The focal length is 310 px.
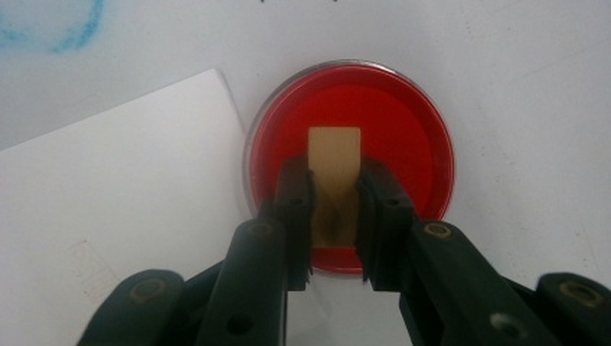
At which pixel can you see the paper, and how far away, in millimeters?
[116, 195], 117 millimeters

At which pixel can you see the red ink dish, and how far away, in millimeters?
(418, 130), 117 millimeters

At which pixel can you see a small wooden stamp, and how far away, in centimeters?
[335, 163], 9.1 centimeters

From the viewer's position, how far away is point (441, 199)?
0.117 meters

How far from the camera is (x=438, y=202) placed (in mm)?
117

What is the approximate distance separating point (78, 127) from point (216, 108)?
51mm

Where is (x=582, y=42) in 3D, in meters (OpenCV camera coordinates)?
(0.124, -0.058, 0.139)

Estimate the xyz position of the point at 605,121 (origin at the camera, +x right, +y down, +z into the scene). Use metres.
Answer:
(0.136, -0.023, 0.141)

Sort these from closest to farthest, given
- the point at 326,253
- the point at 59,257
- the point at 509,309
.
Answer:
1. the point at 509,309
2. the point at 326,253
3. the point at 59,257

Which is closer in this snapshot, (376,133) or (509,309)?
(509,309)

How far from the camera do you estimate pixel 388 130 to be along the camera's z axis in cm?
11.7

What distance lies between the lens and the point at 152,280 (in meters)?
0.062

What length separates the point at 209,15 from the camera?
121 mm

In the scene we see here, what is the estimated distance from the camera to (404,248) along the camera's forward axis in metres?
0.076

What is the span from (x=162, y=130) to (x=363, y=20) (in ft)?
0.300

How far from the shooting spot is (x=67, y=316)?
0.381 ft

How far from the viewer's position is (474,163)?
0.134 m

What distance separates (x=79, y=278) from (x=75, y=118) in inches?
2.36

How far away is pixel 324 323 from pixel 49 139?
127mm

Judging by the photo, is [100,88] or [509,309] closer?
[509,309]
